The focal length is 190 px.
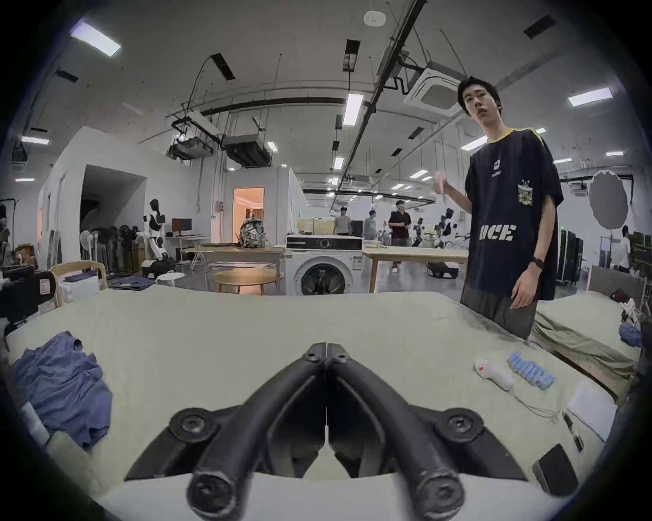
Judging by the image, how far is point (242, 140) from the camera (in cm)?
426.2

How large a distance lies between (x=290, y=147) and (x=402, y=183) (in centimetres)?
504.5

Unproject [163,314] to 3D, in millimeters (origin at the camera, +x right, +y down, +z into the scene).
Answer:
(-649, 216, 573)

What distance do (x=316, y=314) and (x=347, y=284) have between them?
772 mm

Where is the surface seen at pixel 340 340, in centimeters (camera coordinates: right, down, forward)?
(4.4, 24.2, 55.3)

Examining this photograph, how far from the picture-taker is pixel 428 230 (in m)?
5.91

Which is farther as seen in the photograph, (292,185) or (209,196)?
(292,185)

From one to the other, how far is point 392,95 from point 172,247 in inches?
296.08

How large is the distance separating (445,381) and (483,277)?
1.492 ft

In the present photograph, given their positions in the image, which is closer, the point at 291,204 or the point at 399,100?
the point at 399,100

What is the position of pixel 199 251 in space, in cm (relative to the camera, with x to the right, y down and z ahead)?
(-109.8, -8.0, 145.4)

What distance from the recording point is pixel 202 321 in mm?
598

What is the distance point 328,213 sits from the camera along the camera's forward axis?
797.8cm

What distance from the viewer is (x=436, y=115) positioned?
4492mm

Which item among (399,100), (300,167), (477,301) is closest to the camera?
(477,301)

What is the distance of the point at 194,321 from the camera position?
58.5cm

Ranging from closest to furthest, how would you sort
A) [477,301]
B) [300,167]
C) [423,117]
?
[477,301]
[423,117]
[300,167]

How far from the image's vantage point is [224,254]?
4.884ft

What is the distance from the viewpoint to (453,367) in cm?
37.6

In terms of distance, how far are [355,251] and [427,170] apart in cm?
711.0

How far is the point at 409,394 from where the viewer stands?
0.32m

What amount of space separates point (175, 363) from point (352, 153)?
689.1 cm

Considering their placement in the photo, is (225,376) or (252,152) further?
(252,152)
